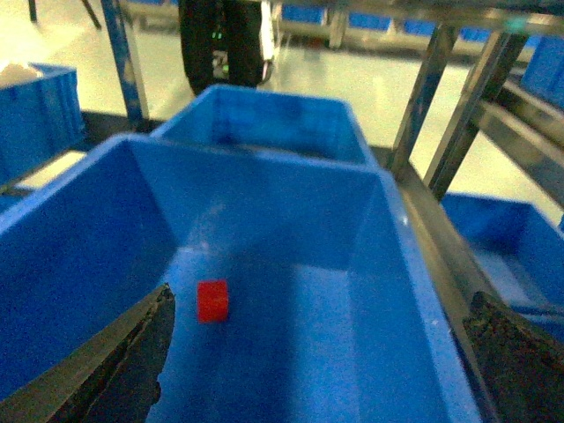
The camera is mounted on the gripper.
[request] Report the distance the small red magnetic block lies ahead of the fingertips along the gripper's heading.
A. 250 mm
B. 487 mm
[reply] A
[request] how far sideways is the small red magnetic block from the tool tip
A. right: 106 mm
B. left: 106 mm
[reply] B
